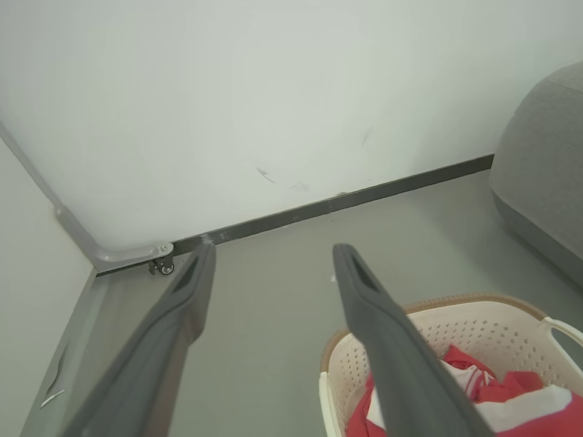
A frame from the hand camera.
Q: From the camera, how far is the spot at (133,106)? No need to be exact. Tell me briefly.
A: Roughly 599 mm.
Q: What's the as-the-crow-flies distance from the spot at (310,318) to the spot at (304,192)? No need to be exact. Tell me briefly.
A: Looks like 341 mm.
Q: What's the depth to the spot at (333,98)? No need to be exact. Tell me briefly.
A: Somewhere near 679 mm.
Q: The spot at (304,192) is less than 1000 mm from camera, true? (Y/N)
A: Y
